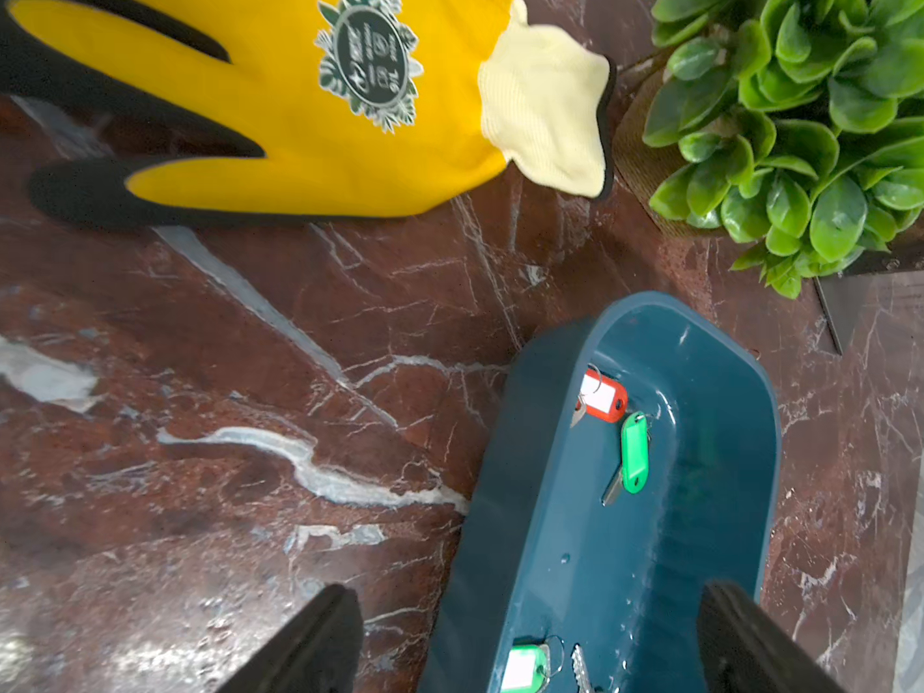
(1) Tell me the along-axis distance from the gripper's tips to the glove located at (376,90). No need to be exact.
Solution: 12cm.
(2) Along the approach vector, what's the offset from the TCP to the green-tagged key located at (637,421)? No need to be exact.
Solution: 15cm.
(3) What's the sideways correction so the jaws line up with the green-tagged key located at (637,421)? No need to be exact.
Solution: Right: 6cm.
(4) Is the glove located at (376,90) on the gripper's right or left side?
Solution: Left.
